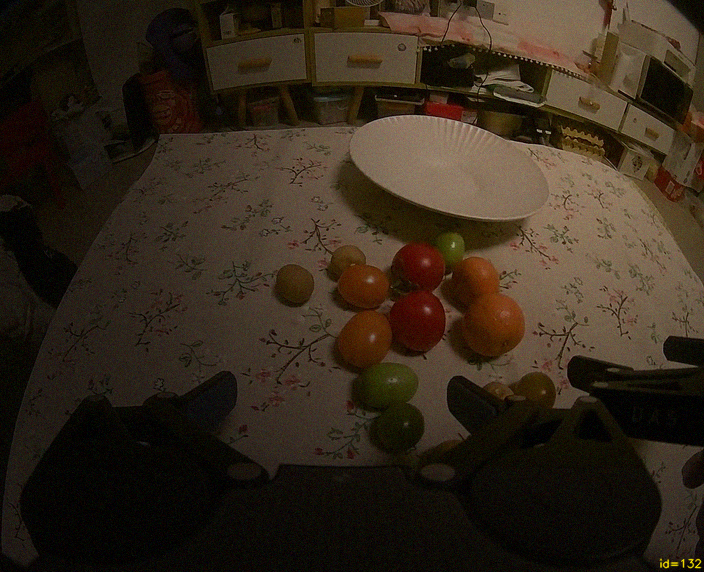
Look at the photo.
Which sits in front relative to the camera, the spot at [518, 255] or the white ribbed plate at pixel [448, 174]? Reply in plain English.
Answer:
That would be the spot at [518, 255].
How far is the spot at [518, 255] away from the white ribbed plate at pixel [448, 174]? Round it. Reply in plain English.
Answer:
Just about 5 inches.
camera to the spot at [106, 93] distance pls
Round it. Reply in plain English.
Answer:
The depth is 42 inches.
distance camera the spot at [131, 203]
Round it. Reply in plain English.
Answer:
13 inches.
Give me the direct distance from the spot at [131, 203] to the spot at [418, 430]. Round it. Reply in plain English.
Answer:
Somewhere around 15 inches.
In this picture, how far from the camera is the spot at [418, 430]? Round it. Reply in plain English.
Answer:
Maybe 6 inches.
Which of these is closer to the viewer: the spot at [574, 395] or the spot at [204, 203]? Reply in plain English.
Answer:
The spot at [574, 395] is nearer the lens.
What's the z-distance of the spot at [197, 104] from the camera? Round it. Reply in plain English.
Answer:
44 inches, roughly.
